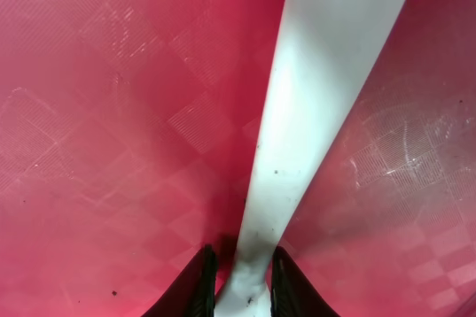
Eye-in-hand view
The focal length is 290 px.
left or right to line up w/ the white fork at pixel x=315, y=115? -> right
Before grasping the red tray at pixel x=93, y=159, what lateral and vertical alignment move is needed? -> 1.5 inches left / 1.6 inches up
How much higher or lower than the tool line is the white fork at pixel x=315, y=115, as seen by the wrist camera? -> 2.0 inches up
